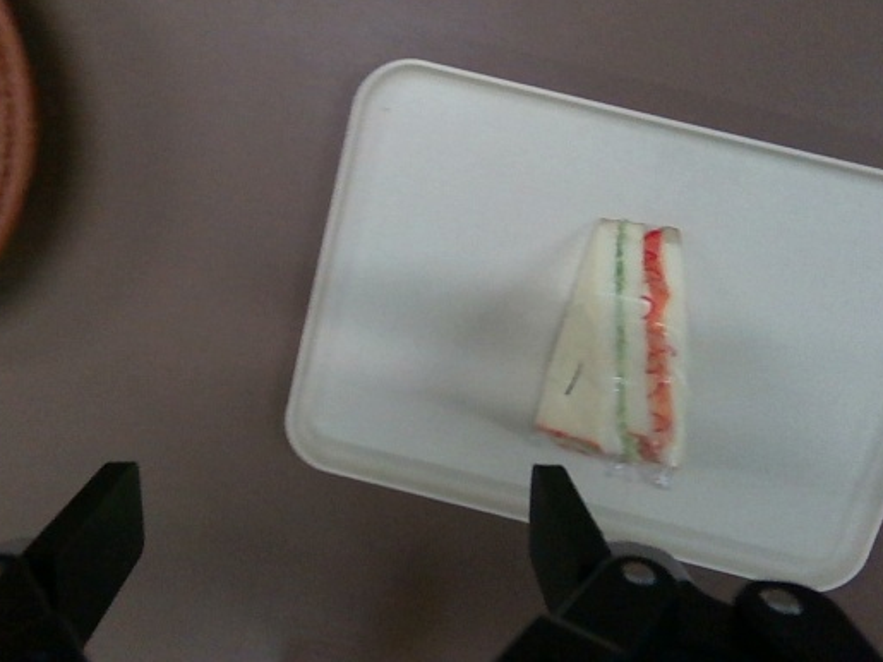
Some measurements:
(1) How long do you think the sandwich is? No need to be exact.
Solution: About 137 mm.
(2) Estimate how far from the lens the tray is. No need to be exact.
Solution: Somewhere near 416 mm.
